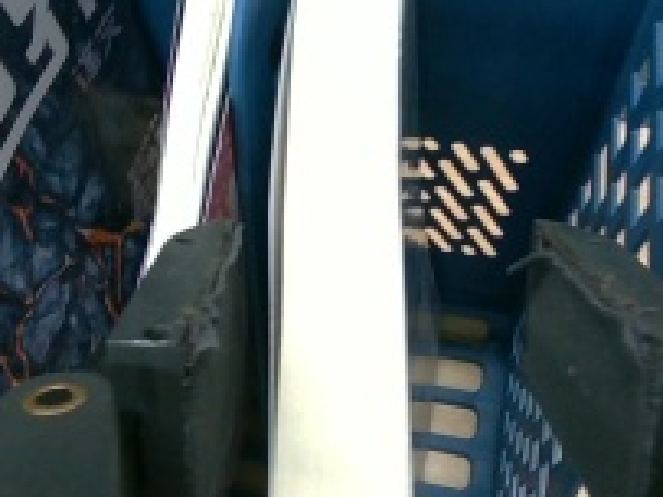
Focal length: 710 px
Input: What's the depth to the spot at pixel [129, 230]? No need to be exact. Don't use digits.
Output: twenty-five centimetres
Input: Quick one: depth of the spot at pixel [161, 394]? No need to be exact. Don't use digits.
Output: seven centimetres
Input: I want to know how far the white magazine at [341, 243] is from the camera. No need to be exact. Don't use digits.
Output: eleven centimetres
Input: Could you estimate how far the spot at pixel [373, 217] is from the camera? No need to be exact. Don't use digits.
Output: eleven centimetres
Input: Tell me the distance between the white magazine at [341, 243] and the spot at pixel [161, 394]. No need to be exact. Don't use digits.
Output: four centimetres
Input: How far are the spot at pixel [462, 240] and the spot at pixel [341, 331] from each other? No need to be exact. Don't use digits.
Output: twenty-three centimetres
Input: The spot at pixel [341, 331] closer than the spot at pixel [520, 456]?
Output: yes
Input: Find the depth of the spot at pixel [462, 240]. No need to be exact. Don't use digits.
Output: thirty-two centimetres
